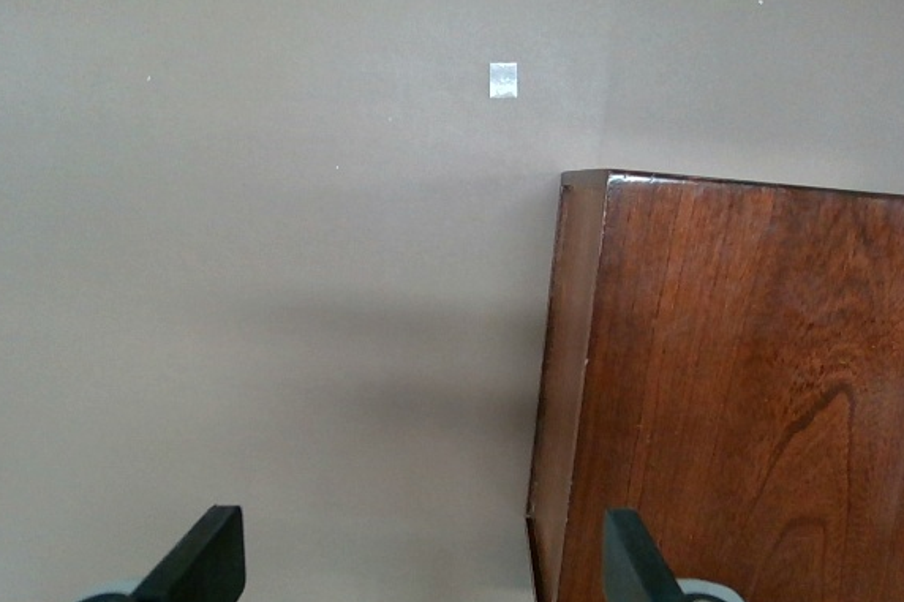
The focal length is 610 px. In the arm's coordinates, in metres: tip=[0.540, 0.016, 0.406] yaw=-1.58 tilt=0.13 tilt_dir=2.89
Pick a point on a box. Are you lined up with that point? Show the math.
Box: at (760, 417)
Going straight down, the gripper lands at: (467, 271)
Error right in the picture ≈ 0.182 m
Error up in the picture ≈ -0.056 m
Picture right, in the arm's axes = (cos(yaw), sin(yaw)) = (cos(-1.58), sin(-1.58)) = (-0.009, -1.000)
Picture up, in the arm's axes = (-sin(yaw), cos(yaw)) = (1.000, -0.009)
Move = error right · picture right + error up · picture up = 0.182 · (-0.009, -1.000) + (-0.056) · (1.000, -0.009) = (-0.058, -0.181) m
Goal = tip + move = (0.540, 0.016) + (-0.058, -0.181) = (0.482, -0.165) m
Distance to move = √((-0.058)² + (-0.181)²) = 0.190 m
Lined up (within 0.02 m)? 0.190 ≥ 0.02, so no
